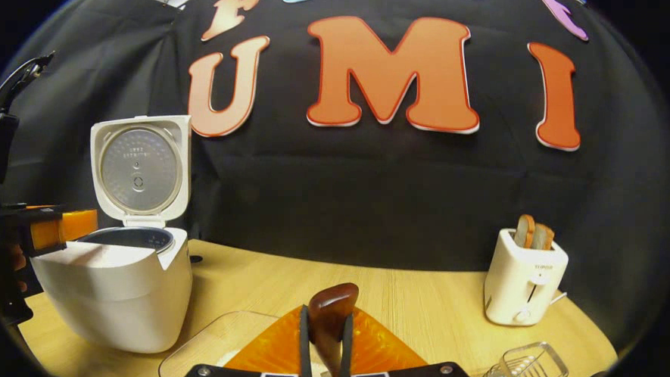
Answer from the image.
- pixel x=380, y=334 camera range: 9.9 cm
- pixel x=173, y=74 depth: 63.1 cm
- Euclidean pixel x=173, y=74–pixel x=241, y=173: 54.2 cm
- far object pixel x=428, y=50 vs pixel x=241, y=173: pixel x=241, y=173
